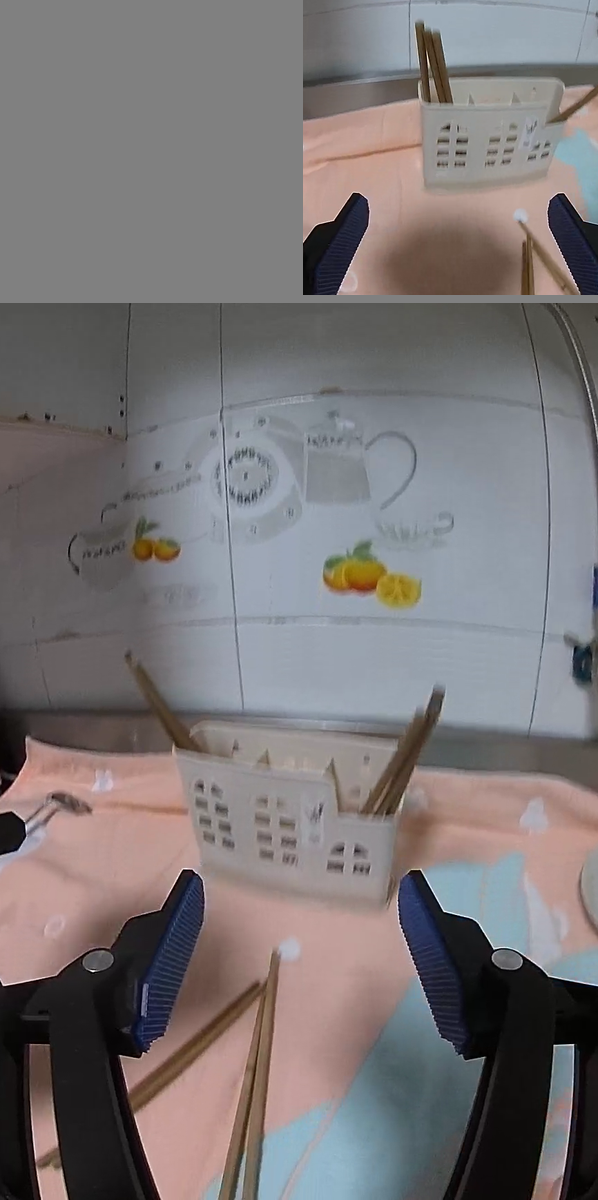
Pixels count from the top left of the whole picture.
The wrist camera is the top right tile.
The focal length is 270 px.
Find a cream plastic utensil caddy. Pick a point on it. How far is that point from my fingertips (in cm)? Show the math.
Where the fingertips would meet: pixel (457, 195), depth ~ 13.1 cm
Cream plastic utensil caddy: pixel (487, 140), depth ~ 32.1 cm
Forward = object depth - fingertip depth = 32.1 - 13.1 = 19.0 cm
Right of the fingertips ~ 3.4 cm
Down from the fingertips ~ -1.6 cm
Total distance = sqrt(forward**2 + right**2 + down**2) = sqrt(19.0**2 + 3.4**2 + (-1.6)**2) = 19.4 cm
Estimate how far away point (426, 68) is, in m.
0.246
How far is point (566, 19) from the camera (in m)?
0.443
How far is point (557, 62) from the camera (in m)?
0.493
